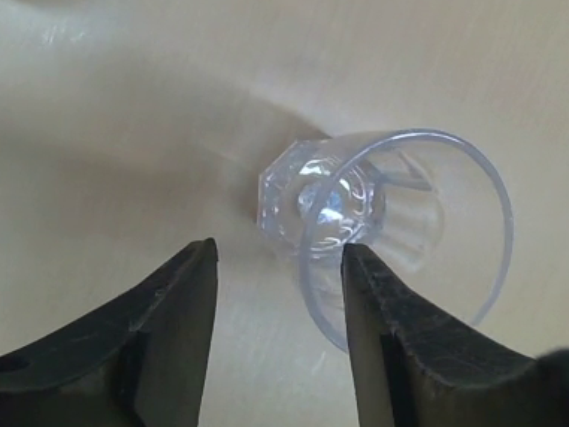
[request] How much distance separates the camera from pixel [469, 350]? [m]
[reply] 0.08 metres.
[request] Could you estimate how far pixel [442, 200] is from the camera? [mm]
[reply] 238 millimetres.
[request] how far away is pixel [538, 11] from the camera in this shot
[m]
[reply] 0.23 metres.
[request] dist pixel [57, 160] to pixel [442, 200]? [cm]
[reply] 15 centimetres.
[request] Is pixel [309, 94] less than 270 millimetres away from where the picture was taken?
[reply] Yes.
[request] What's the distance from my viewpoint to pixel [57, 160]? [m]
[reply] 0.19 metres.
